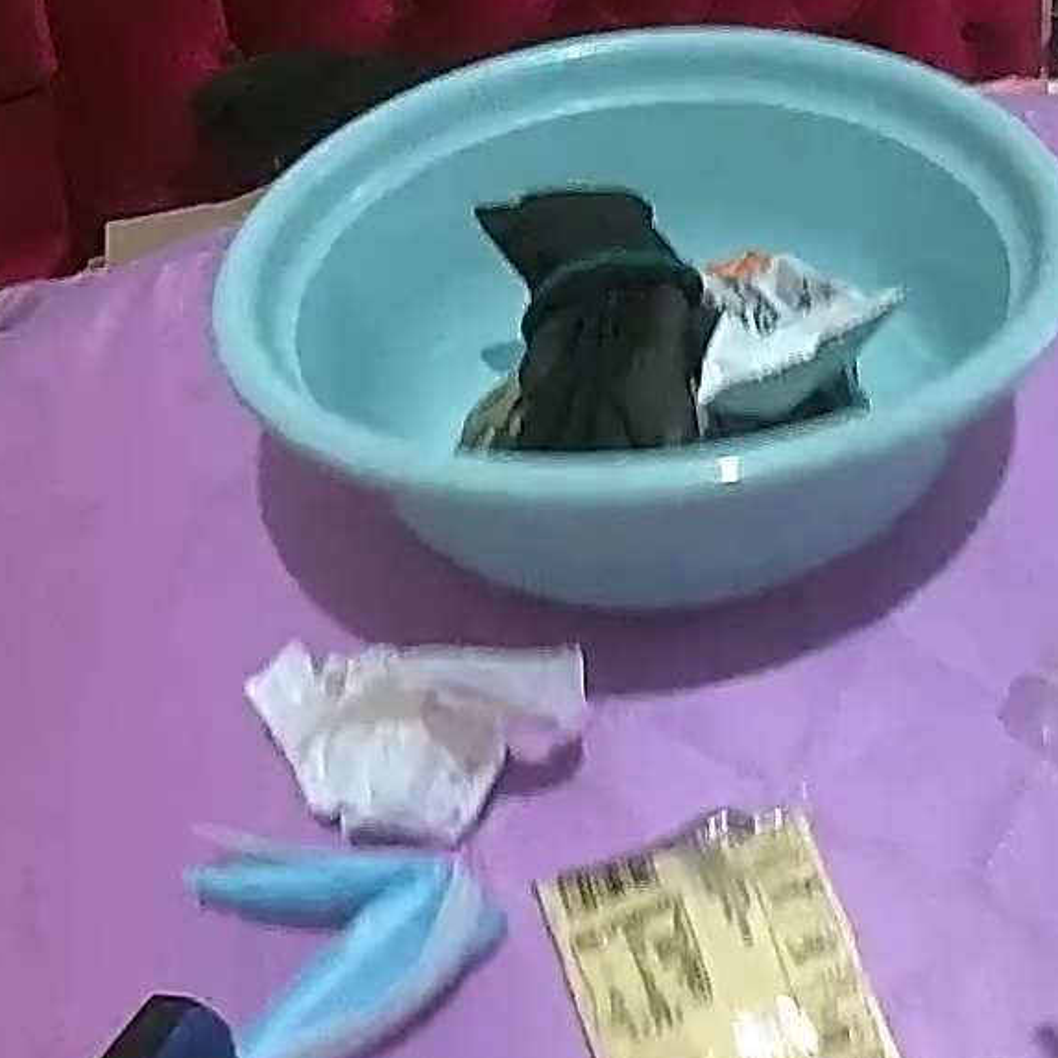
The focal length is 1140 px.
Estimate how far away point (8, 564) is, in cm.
37.7
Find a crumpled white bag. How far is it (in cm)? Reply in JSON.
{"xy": [403, 733], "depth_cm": 27.8}
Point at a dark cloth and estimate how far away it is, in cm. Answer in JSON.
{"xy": [597, 327], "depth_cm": 34.1}
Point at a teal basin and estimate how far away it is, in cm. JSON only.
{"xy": [348, 429], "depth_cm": 26.6}
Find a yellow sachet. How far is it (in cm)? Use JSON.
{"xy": [717, 992], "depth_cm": 26.0}
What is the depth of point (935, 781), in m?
0.31
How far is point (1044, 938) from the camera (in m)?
0.28
